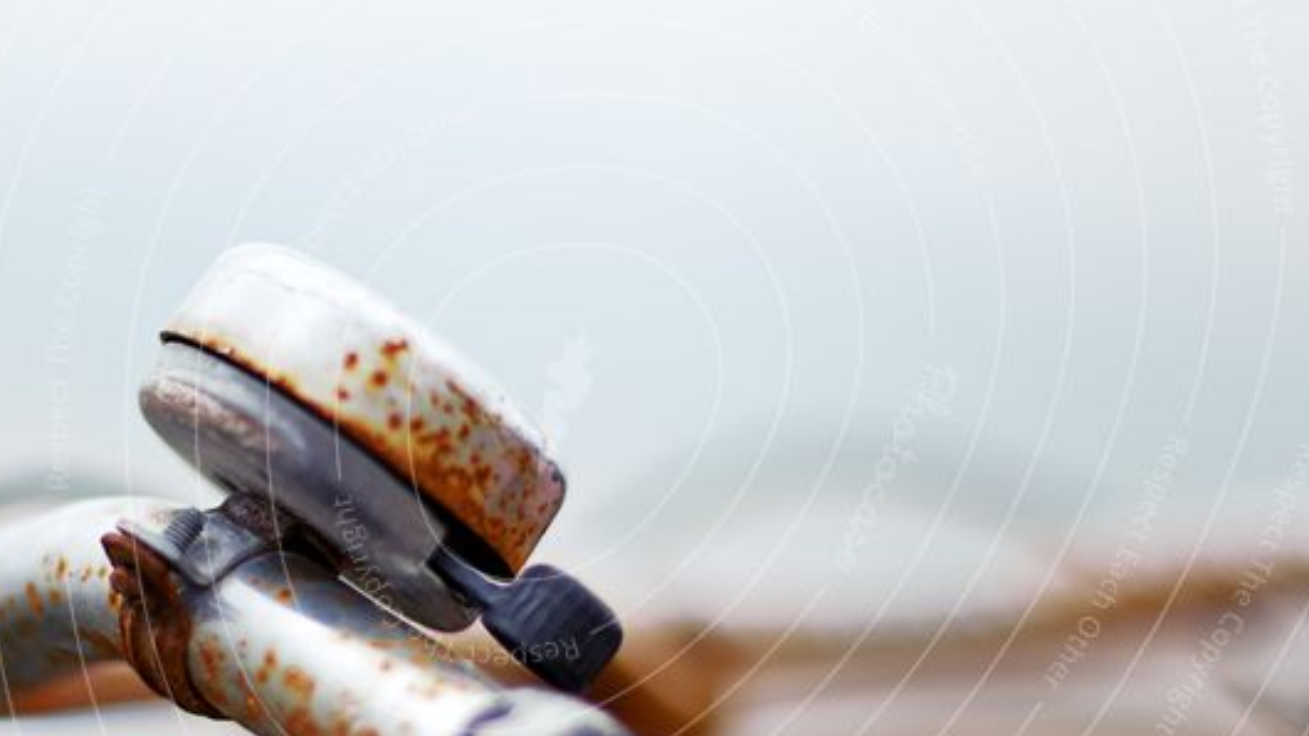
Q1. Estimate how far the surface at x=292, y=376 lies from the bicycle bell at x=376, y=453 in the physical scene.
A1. I'd say 1.5 cm.

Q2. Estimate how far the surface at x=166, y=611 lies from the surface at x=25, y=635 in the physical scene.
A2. I'd say 3.6 cm.

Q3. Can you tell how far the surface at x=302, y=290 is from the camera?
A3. 37.4 cm or so.

